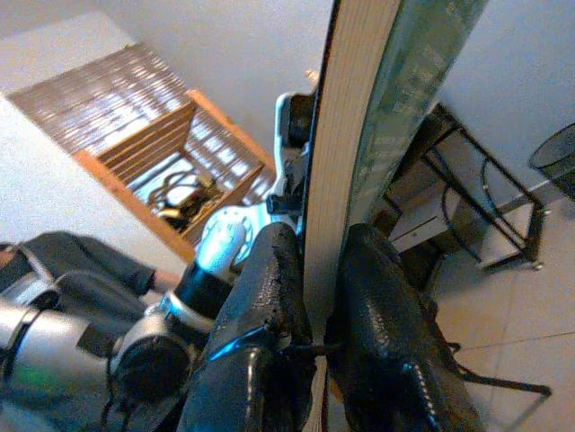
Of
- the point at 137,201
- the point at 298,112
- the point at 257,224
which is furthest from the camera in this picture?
the point at 137,201

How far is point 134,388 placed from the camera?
1.020 feet

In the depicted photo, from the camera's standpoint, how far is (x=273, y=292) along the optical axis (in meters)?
0.066

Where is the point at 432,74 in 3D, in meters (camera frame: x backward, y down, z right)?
(-0.100, -0.038, 0.040)

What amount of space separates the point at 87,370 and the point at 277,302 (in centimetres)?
33.4

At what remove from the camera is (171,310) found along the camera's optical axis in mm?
339

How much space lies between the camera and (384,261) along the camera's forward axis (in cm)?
7.4

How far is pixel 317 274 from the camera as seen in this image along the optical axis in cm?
7.3

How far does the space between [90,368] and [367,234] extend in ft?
1.101

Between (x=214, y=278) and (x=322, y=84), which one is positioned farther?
(x=214, y=278)

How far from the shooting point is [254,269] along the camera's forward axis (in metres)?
0.073

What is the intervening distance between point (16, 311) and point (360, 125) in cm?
38.4

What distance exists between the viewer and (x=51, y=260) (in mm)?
902

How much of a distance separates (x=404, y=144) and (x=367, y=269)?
60 mm

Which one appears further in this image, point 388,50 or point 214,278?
point 214,278

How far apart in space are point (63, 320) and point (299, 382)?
13.91 inches

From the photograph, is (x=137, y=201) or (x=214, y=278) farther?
(x=137, y=201)

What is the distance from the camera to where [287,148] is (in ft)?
0.840

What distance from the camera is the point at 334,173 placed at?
63 mm

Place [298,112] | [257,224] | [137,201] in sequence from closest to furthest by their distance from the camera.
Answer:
[298,112]
[257,224]
[137,201]

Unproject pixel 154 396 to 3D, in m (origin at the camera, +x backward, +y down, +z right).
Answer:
(-0.314, 0.161, -0.116)

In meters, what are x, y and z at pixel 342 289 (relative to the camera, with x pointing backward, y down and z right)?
(-0.073, 0.016, 0.011)

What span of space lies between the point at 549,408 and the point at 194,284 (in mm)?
957
